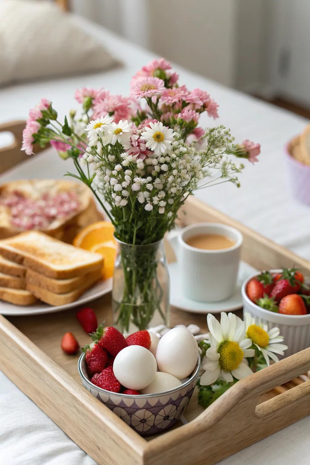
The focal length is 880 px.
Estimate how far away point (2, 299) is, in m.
1.12
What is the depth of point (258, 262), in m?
1.20
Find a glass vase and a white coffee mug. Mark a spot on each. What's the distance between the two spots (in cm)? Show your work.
Glass vase: pixel (140, 288), depth ≈ 104.8 cm
White coffee mug: pixel (206, 262), depth ≈ 110.0 cm
Difference in the image plane ≈ 8.7 cm
Depth difference = 110.0 − 104.8 = 5.2 cm
Total distance = √(difference in the image plane² + depth difference²) = √(8.7² + 5.2²) = 10.1 cm
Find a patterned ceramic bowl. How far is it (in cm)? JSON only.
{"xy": [145, 404], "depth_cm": 89.2}
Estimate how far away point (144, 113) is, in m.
1.03
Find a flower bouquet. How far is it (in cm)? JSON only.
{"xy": [141, 172], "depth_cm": 93.5}
